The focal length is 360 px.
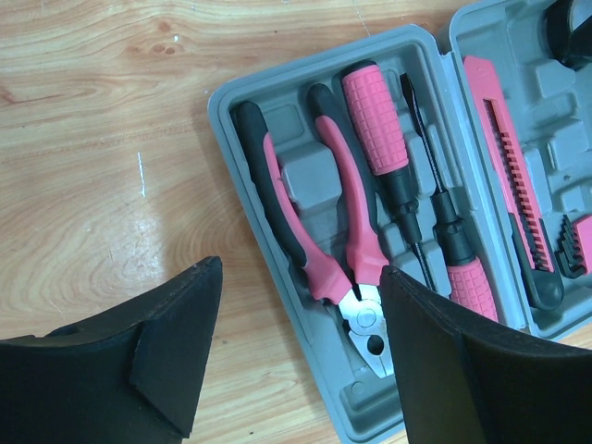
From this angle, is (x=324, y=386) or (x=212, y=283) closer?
(x=212, y=283)

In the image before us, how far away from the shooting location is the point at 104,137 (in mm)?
173

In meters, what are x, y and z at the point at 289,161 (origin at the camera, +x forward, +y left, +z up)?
(0.183, 0.006, 0.032)

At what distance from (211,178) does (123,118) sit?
5.0 centimetres

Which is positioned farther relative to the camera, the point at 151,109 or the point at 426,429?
the point at 151,109

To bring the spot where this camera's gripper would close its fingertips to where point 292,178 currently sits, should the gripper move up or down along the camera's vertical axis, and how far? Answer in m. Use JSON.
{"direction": "up", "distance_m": 0.042}

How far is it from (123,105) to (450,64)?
0.168 m

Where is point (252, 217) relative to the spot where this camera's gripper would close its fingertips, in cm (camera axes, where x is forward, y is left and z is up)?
(3.0, 2.3, 2.2)

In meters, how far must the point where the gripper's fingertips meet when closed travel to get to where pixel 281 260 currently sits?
0.035

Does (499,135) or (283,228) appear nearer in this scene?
(283,228)

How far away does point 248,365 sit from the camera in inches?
7.88

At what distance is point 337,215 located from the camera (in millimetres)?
202

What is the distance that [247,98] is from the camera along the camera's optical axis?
0.576 feet

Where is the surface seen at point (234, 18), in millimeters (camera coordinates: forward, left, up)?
(182, 34, 105)

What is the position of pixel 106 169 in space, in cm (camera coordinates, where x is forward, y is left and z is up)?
(17.5, 9.5, 2.7)

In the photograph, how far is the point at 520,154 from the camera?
0.209m

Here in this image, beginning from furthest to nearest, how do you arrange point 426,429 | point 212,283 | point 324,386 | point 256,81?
point 324,386 > point 256,81 > point 212,283 > point 426,429

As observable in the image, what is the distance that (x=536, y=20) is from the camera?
8.41 inches

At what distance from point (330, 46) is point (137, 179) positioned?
0.124 metres

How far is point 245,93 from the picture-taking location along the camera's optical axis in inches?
6.72

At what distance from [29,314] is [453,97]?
0.788 feet

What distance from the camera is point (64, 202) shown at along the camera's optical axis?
0.171m

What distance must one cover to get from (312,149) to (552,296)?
170 mm

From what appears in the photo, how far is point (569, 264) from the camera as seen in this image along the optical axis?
0.237 m

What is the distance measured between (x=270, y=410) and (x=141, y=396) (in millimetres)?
147

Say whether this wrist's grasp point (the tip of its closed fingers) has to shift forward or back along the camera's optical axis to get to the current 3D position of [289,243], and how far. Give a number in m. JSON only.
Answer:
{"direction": "forward", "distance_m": 0.035}

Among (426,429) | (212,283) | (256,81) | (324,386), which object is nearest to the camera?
(426,429)
